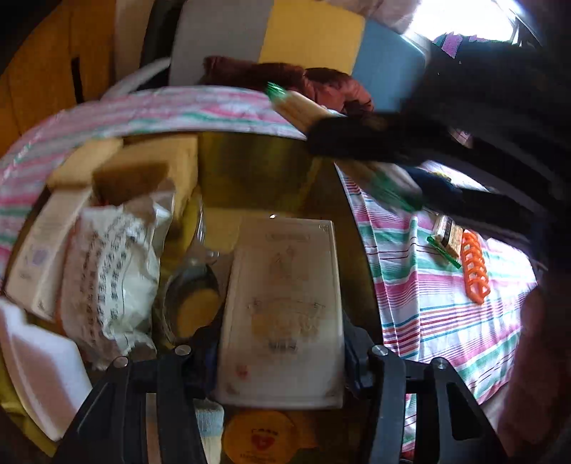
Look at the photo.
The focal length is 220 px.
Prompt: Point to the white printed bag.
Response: [111, 278]

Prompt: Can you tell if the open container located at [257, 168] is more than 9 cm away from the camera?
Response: yes

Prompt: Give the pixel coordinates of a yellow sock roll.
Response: not in frame

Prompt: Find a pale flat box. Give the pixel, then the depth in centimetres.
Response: [282, 314], 8.6 cm

